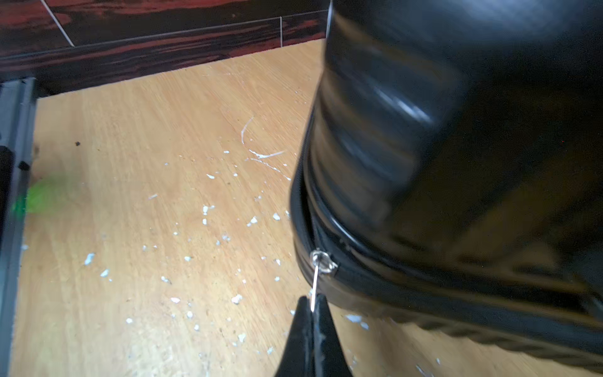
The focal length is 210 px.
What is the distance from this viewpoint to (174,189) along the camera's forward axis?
0.260 metres

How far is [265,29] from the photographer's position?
1.790 feet

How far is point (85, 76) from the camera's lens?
1.411 feet

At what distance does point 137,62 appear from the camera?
1.500 feet

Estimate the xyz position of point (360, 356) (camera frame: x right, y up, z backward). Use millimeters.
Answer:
(46, -125, -168)

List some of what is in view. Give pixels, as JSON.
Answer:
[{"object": "zipper track", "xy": [301, 201]}]

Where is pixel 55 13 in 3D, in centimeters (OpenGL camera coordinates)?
(-43.1, 28.3, -36.8)

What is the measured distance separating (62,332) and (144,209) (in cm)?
11.3

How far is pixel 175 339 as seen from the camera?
0.171 m

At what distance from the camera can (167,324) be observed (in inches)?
6.97

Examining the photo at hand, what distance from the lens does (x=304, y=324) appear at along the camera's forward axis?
7.5cm

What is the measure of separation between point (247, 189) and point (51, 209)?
216 millimetres

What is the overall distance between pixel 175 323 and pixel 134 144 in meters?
0.252

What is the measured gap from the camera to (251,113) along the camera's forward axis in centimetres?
36.4

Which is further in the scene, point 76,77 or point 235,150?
point 76,77

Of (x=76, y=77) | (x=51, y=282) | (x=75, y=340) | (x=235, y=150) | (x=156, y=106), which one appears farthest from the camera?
(x=76, y=77)

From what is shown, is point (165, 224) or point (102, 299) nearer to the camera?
point (102, 299)

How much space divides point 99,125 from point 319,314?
0.431 m
